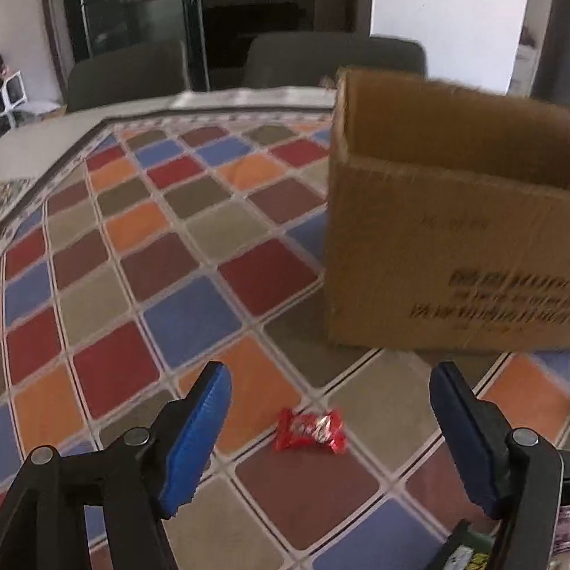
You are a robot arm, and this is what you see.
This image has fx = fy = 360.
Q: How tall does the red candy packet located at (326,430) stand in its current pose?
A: 0.016 m.
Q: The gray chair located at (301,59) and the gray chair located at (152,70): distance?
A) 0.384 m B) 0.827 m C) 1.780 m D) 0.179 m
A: A
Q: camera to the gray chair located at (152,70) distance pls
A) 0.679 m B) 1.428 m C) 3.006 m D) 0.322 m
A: A
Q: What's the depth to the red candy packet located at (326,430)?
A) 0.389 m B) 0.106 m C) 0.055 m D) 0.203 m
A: D
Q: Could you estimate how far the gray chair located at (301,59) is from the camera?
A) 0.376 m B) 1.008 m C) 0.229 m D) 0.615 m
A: D
